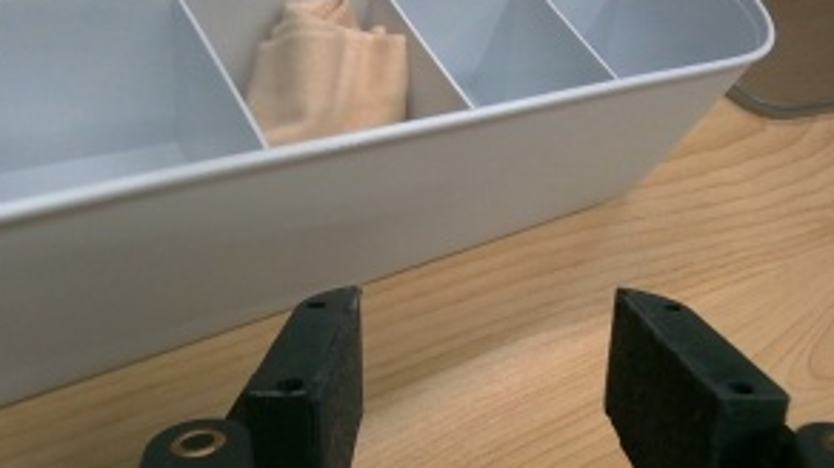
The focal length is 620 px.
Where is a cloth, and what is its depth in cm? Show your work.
Pixel: (327, 69)
Endpoints: (249, 81), (406, 52)
Apparent span = sqrt((406 - 249)**2 + (81 - 52)**2) = 160 px
Physical span ~ 4.7 cm
Depth = focal length * physical span / apparent span = 620 * 4.7 / 160 = 18.2 cm
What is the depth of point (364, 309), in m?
0.196
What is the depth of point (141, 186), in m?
0.102
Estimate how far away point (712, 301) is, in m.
0.247
